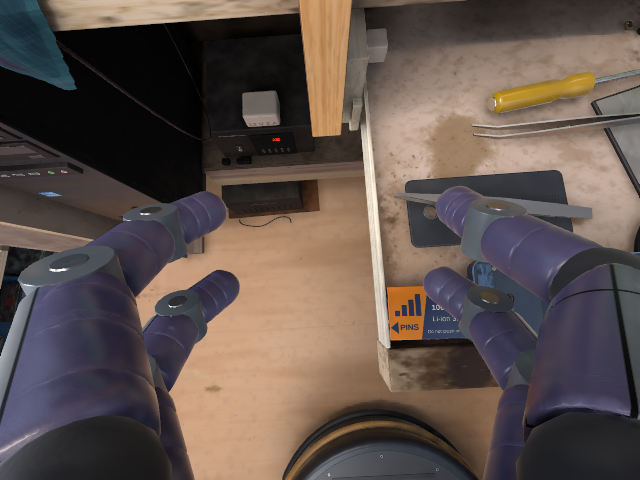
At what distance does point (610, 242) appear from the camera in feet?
0.66

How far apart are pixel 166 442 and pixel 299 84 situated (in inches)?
29.10

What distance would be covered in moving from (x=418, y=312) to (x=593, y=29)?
253 mm

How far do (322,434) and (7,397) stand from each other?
0.99 meters

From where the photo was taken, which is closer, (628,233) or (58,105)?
(628,233)

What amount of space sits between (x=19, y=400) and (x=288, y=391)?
3.494 ft

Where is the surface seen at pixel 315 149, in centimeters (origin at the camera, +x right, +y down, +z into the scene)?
(-1.2, -24.6, 81.1)

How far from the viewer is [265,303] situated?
1.04m

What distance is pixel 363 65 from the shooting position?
0.18 meters

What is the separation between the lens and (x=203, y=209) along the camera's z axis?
130 mm

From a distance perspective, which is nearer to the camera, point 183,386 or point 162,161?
point 162,161

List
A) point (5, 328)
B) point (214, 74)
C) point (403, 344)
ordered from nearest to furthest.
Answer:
point (403, 344)
point (214, 74)
point (5, 328)

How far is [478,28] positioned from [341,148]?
0.59 m

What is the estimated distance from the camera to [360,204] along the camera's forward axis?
3.550ft

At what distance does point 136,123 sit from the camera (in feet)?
1.74

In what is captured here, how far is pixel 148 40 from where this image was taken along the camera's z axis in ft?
1.92

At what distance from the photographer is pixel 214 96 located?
0.69 meters

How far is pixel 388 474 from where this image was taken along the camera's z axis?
0.71 meters

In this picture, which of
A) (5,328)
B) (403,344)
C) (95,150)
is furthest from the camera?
(5,328)

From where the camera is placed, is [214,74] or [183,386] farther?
[183,386]

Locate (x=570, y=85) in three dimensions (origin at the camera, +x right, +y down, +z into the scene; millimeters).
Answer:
(172, -106, 205)

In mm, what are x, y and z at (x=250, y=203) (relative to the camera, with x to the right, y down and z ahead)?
(-221, -116, 949)

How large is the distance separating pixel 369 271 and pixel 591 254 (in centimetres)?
97.8
